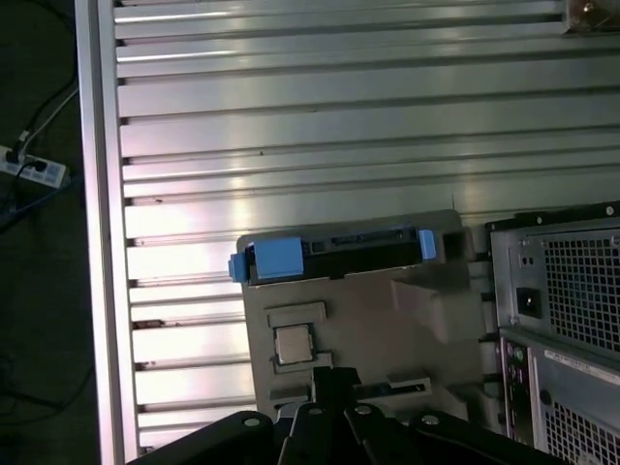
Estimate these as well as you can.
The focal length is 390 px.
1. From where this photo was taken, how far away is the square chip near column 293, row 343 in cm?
35.4 centimetres.
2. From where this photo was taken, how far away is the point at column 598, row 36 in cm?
39.3 centimetres.
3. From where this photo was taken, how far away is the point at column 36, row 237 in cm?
118.1 centimetres.
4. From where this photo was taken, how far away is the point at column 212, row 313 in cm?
37.2 centimetres.
